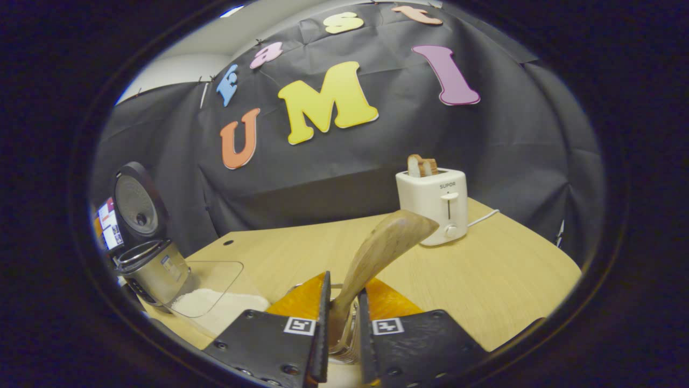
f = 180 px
[INFO] estimated depth of point (472,124): 39.2 cm
[INFO] point (443,144) observed depth: 46.2 cm
[INFO] distance camera to point (424,152): 49.1 cm
[INFO] measured depth of point (421,121): 44.7 cm
[INFO] point (359,159) depth: 56.0 cm
[INFO] point (294,277) depth (from camera): 34.8 cm
[INFO] estimated depth of point (422,244): 35.2 cm
